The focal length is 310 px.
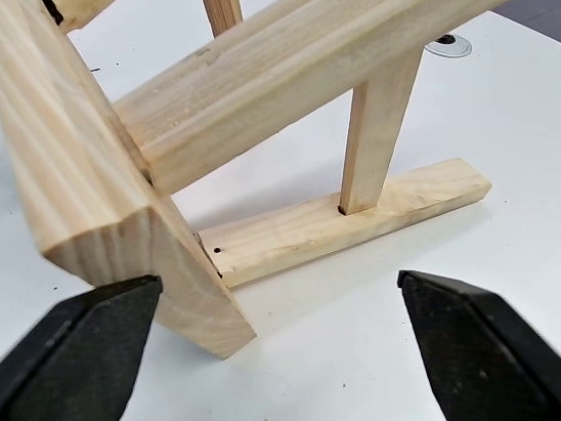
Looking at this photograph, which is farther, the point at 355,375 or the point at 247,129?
the point at 355,375

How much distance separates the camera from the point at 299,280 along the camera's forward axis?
0.206 metres

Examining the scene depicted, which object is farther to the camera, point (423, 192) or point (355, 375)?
point (423, 192)

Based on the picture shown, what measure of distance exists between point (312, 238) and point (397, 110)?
88 mm

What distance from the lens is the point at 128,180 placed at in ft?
0.273

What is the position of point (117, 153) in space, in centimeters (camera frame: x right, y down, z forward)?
(-4.4, -1.5, 8.8)

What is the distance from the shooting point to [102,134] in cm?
9.1

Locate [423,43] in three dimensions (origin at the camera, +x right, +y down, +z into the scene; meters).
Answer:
(0.055, -0.064, 0.128)

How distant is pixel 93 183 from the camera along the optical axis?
7.9 cm

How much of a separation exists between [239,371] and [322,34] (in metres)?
0.168

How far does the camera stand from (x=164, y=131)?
0.114 meters

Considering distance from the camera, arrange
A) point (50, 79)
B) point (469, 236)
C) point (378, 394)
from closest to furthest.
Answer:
point (50, 79), point (378, 394), point (469, 236)

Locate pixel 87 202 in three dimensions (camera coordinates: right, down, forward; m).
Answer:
(-0.046, -0.002, 0.077)

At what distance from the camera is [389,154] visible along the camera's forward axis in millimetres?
186

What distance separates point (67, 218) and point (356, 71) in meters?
0.105

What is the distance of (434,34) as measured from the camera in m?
0.127

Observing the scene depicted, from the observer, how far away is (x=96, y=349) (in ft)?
0.214

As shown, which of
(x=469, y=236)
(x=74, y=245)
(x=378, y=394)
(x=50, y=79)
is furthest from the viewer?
(x=469, y=236)

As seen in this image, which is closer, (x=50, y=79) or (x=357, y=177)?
(x=50, y=79)

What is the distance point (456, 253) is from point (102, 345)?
215 mm

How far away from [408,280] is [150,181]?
91 millimetres

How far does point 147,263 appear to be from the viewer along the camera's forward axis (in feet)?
0.297

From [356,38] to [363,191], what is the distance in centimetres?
10.3
